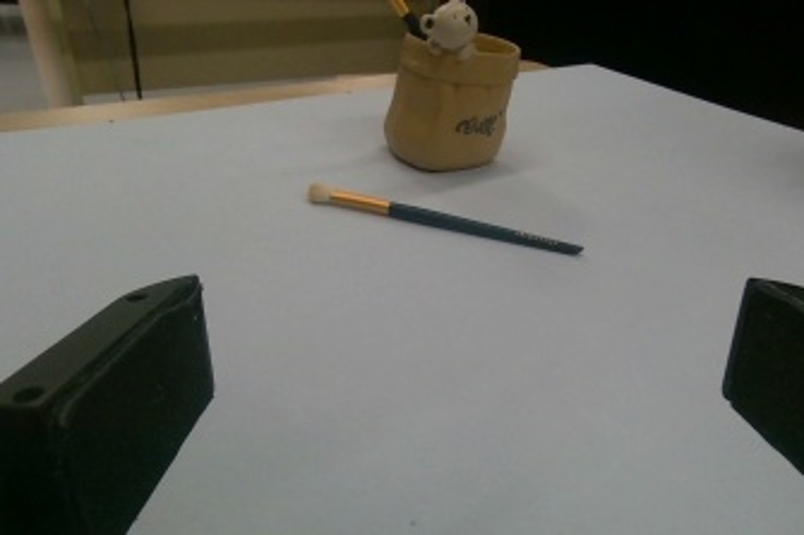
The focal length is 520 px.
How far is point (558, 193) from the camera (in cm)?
35.1
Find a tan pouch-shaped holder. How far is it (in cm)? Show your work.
Location: (450, 101)
Endpoints: (394, 89), (504, 113)
Apparent size = √((504 − 394)² + (113 − 89)²) = 113 px
Real size ≈ 7.5 cm
Depth = focal length × real size ÷ apparent size = 520 × 7.5 ÷ 113 = 34.5 cm
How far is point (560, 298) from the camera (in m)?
0.253
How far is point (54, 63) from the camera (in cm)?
140.6
